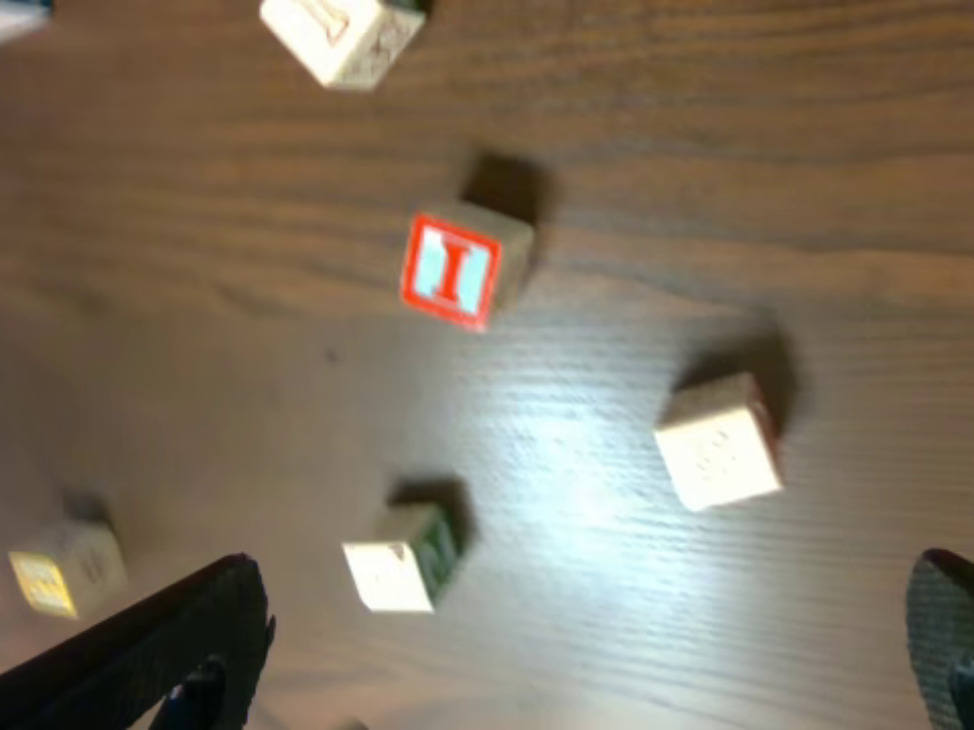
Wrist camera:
Query: If each object's y is its pixel distance from the top edge of the image, which is nearer zero, the pale block at (400, 564) or the red-edged block at (467, 250)?
Result: the red-edged block
Query: Suppose the gripper grabbed at its current spot and missed the pale block at (400, 564); from the camera's view, was the miss to the left or right of the pale block at (400, 564)?
Result: right
